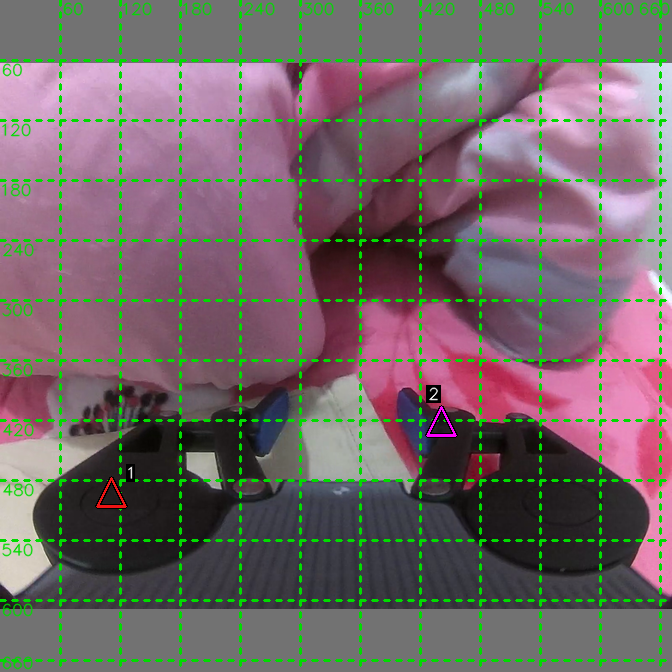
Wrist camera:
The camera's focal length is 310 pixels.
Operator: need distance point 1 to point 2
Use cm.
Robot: Approximately 9.3cm.
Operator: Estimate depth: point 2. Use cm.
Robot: Approximately 9.3cm.
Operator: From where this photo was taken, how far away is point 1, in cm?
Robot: Approximately 4.6cm.
